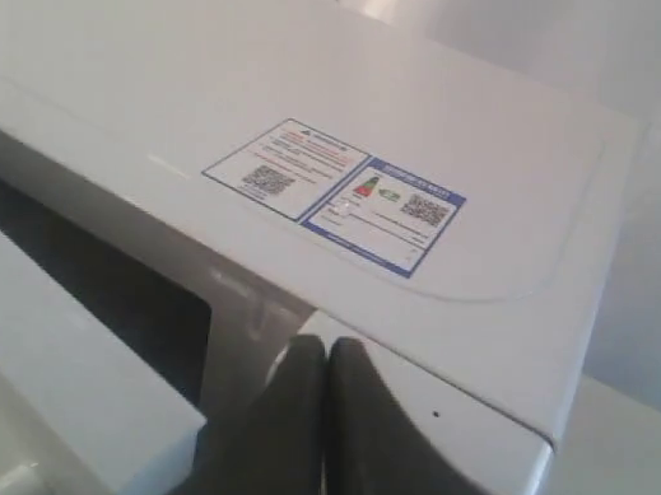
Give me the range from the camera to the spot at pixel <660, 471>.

18.3 in

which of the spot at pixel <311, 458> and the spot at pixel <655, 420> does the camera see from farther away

the spot at pixel <655, 420>

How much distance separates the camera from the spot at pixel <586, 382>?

20.5 in

